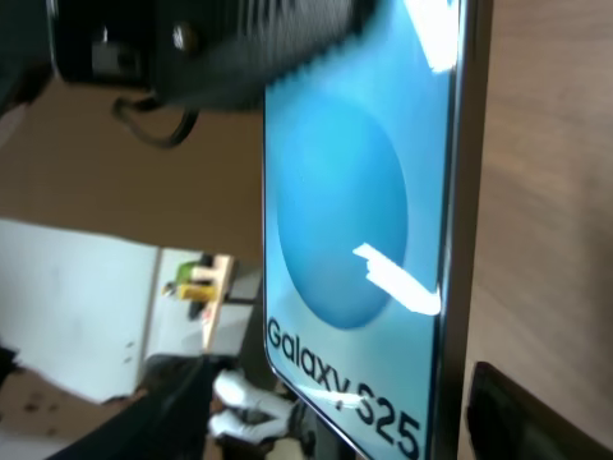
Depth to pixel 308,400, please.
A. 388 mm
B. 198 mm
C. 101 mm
C.
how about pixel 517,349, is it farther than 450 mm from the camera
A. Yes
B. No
B.
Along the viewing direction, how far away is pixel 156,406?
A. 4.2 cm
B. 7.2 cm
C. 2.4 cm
B.
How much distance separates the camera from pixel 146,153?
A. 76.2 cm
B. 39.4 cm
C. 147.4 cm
A.
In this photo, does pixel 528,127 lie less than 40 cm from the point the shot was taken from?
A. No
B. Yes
B.
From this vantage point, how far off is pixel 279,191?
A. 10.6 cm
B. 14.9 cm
A.
